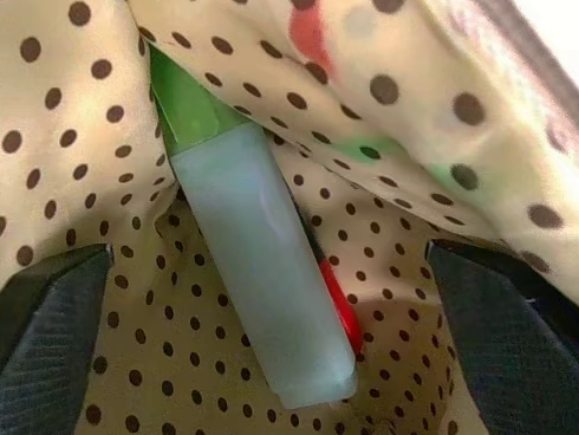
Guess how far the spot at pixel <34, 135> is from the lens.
8.0 centimeters.
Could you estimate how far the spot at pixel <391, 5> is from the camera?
5.8 centimeters.
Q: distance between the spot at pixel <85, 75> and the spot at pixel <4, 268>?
4.0 centimeters.
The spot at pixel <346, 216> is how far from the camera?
17.3 centimeters.
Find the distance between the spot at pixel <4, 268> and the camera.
7.8 centimeters.
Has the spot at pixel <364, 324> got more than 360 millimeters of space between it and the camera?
No.
